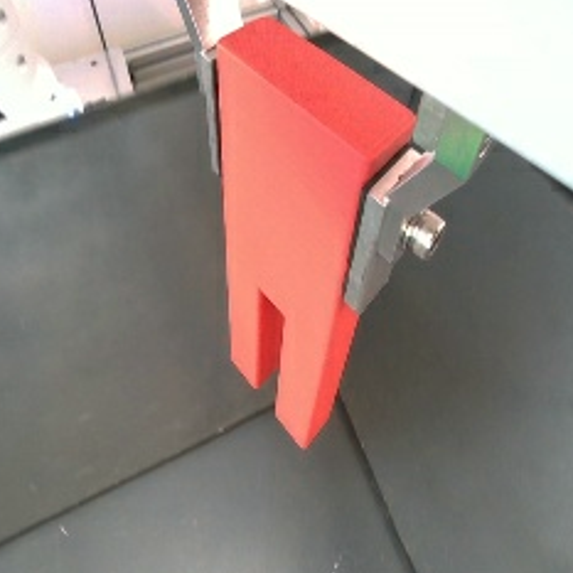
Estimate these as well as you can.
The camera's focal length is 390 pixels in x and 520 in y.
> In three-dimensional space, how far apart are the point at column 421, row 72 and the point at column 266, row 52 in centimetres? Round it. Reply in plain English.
They're about 6 centimetres apart.
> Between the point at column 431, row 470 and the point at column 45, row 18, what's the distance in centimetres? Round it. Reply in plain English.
Close to 82 centimetres.
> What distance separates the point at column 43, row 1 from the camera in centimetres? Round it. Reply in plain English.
The point at column 43, row 1 sits about 67 centimetres away.
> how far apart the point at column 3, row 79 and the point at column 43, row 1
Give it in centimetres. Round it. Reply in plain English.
40 centimetres or so.
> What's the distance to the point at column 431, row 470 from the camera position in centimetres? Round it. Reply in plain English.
Estimated at 28 centimetres.
